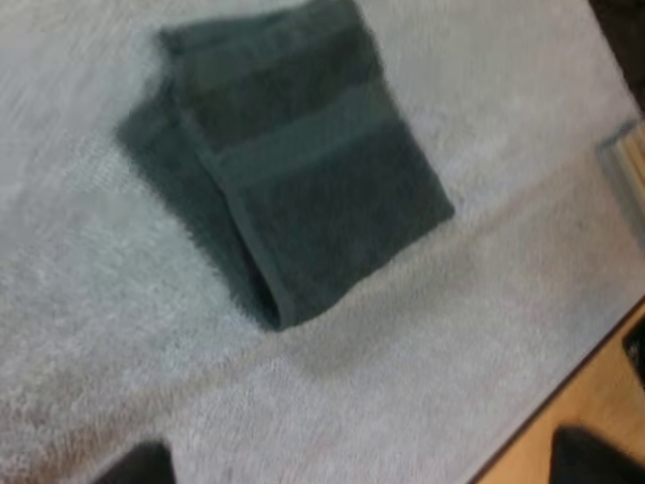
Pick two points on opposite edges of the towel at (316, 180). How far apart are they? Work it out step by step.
Real size ≈ 17.0 cm
Opposite edges: (199, 24), (381, 266)
Size in pixels = √((381 - 199)² + (266 - 24)²) = 303 px
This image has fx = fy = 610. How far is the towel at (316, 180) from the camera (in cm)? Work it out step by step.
Distance = focal length · real size / size in pixels = 610 · 17.0 / 303 = 34.2 cm
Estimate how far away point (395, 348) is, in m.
0.367
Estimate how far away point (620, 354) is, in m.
0.497
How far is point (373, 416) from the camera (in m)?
0.348
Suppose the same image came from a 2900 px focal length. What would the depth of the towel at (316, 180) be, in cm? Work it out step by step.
Distance = focal length · real size / size in pixels = 2900 · 17.0 / 303 = 162.7 cm
